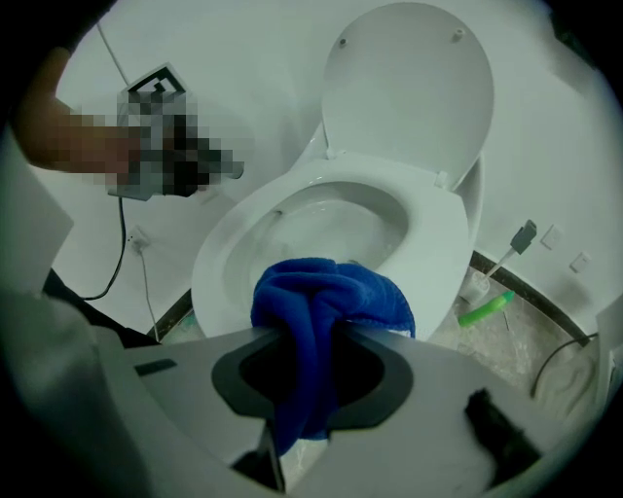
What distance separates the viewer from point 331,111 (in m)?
0.289

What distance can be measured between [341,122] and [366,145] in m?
0.091

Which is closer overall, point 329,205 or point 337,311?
point 337,311

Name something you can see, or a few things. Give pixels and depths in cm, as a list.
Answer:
- blue cloth (326,293): 9.6 cm
- toilet seat (443,234): 14.2 cm

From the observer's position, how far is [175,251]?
1.535 ft

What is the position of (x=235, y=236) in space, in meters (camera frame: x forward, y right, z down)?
(0.223, -0.127, -0.018)

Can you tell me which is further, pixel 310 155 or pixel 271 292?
pixel 310 155

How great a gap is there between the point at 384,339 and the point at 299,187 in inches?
11.63

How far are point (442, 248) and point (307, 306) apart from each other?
15.7 cm

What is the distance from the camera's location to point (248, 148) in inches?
21.18

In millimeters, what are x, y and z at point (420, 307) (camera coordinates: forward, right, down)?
(108, 94, 53)

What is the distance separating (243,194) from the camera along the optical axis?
61.5 cm

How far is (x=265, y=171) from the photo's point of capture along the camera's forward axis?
2.123 feet

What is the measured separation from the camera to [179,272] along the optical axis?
503 mm

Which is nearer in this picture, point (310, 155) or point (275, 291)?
point (275, 291)

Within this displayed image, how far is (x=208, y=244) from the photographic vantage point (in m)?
0.210

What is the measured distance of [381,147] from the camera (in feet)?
0.888

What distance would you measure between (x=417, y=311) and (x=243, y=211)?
0.292 m
